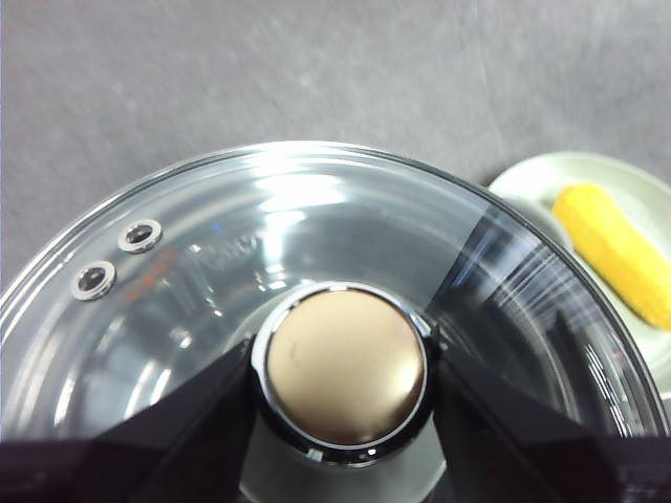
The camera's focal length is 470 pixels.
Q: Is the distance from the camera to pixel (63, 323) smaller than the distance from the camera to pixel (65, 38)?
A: Yep
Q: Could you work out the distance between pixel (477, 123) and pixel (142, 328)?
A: roughly 35.4 centimeters
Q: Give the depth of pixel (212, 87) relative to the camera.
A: That's 43.5 centimeters.
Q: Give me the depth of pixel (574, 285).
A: Around 17.8 centimeters.
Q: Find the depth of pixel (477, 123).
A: That's 43.7 centimeters.
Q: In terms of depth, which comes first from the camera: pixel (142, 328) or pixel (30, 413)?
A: That's pixel (30, 413).
